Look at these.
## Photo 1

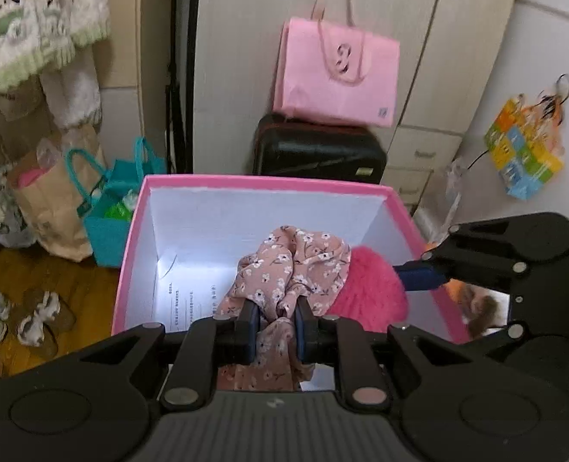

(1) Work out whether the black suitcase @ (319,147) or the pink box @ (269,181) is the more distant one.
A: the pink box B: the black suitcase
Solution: B
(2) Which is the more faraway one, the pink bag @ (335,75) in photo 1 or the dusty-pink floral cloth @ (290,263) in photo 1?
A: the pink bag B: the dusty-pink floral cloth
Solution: A
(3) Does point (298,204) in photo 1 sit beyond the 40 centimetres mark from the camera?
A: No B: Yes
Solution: A
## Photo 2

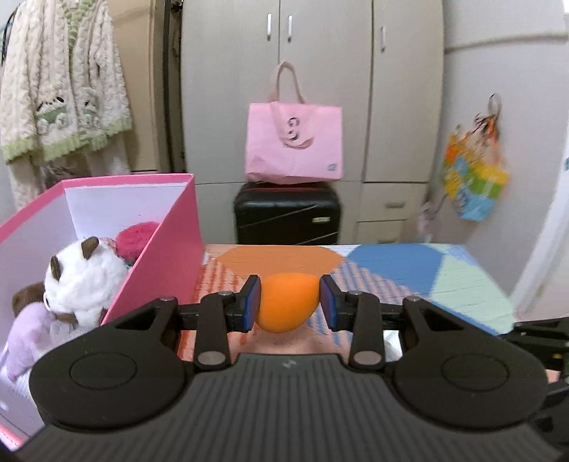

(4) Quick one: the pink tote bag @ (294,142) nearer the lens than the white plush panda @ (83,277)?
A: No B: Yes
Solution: A
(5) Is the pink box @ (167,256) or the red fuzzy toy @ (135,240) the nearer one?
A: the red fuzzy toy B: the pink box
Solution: B
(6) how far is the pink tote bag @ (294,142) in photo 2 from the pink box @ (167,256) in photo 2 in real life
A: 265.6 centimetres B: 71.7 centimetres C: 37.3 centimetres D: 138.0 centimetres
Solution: B
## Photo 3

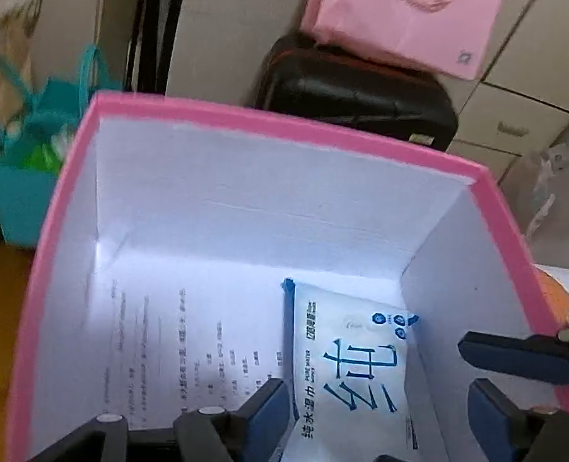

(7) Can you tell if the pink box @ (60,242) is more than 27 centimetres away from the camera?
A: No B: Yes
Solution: A
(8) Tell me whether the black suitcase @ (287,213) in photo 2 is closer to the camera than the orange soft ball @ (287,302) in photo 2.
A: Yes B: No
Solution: B
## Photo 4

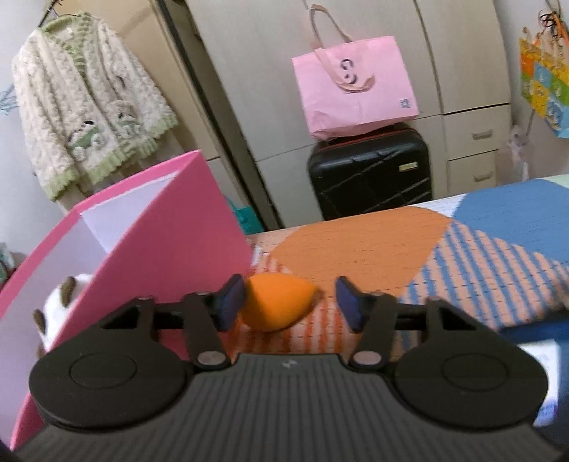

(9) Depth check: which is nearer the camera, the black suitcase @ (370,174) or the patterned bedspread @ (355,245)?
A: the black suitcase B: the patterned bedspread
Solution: B
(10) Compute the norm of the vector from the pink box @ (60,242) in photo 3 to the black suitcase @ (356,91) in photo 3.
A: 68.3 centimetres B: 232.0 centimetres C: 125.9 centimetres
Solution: A
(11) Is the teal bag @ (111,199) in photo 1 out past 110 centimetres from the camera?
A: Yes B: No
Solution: B
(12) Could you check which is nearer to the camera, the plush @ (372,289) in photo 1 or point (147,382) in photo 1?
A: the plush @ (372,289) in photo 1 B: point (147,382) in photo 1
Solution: B
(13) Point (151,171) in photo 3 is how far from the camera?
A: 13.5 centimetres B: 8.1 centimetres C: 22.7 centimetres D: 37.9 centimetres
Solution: C
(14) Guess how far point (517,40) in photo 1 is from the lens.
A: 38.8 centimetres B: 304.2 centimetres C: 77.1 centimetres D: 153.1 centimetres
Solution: C
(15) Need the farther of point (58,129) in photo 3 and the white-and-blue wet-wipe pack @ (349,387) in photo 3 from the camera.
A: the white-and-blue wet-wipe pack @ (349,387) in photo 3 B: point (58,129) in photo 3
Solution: B
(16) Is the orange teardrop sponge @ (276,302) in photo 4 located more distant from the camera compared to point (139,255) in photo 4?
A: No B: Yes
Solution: B
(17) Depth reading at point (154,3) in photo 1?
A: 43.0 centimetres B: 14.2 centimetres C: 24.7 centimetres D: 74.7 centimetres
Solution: D
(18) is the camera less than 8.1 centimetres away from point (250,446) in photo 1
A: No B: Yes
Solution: B
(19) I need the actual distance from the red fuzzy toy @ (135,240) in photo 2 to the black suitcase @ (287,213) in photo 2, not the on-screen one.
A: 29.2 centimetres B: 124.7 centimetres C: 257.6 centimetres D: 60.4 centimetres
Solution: D
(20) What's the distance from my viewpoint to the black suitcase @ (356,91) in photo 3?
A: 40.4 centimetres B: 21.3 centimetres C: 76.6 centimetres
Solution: C
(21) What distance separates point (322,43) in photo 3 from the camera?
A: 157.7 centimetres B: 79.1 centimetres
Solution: B
